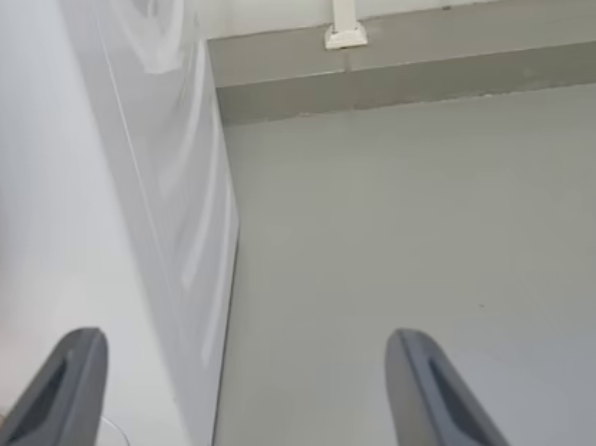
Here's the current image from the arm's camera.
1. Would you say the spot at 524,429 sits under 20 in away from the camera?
nope
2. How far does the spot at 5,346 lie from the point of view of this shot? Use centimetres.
Maybe 48.2 cm.
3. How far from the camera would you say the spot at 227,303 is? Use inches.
29.2 in from the camera.
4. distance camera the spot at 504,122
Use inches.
It's roughly 42.0 in from the lens.
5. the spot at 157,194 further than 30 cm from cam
yep
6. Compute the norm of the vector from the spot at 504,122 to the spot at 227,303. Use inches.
About 21.5 in, straight-line.
